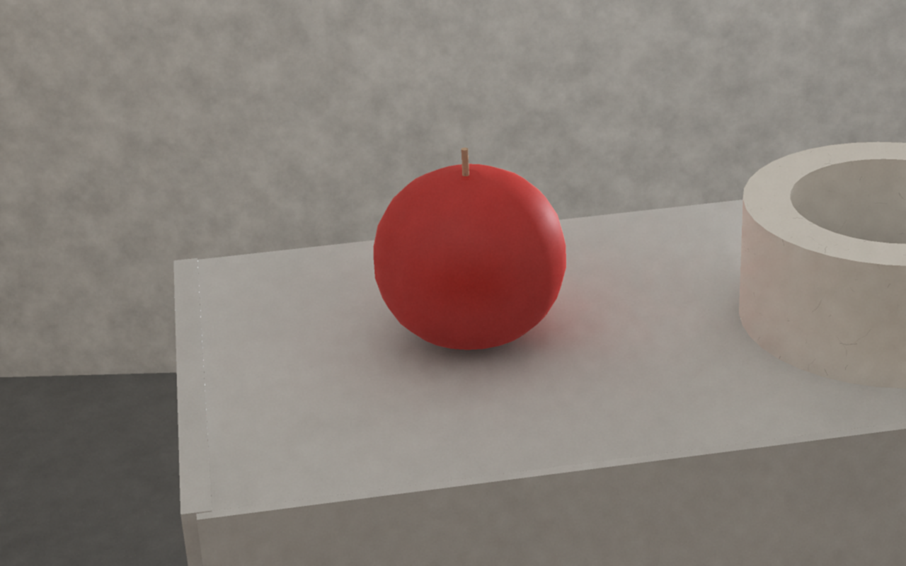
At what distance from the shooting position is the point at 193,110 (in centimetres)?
310.4

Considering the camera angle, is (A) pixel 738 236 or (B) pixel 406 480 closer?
(B) pixel 406 480

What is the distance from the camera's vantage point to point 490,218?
594mm

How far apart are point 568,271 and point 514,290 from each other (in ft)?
0.303

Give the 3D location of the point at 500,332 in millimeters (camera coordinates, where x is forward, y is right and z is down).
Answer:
(606, 17, 18)

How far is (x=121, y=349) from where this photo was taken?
10.953 feet

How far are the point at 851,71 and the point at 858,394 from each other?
100.40 inches

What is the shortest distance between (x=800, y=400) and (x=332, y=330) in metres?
0.180

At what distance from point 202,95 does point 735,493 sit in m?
2.616

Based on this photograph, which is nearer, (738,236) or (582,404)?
(582,404)

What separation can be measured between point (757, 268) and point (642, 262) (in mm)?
83

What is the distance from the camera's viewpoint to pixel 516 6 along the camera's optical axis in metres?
2.999

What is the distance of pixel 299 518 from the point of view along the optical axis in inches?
21.45

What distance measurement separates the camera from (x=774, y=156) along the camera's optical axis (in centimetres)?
311.5

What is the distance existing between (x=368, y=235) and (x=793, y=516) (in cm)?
265.5

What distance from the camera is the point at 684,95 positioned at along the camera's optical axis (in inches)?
120.71

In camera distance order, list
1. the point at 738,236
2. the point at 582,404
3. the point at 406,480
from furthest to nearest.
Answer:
the point at 738,236, the point at 582,404, the point at 406,480

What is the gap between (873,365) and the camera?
23.21 inches

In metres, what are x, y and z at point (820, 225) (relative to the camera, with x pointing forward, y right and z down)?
(0.658, 0.144, -0.023)

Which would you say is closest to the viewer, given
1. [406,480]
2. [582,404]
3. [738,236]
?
[406,480]

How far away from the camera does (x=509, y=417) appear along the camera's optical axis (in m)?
0.586

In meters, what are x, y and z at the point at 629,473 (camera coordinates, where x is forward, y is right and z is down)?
(0.558, 0.058, 0.063)

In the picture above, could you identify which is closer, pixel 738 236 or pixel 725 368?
pixel 725 368
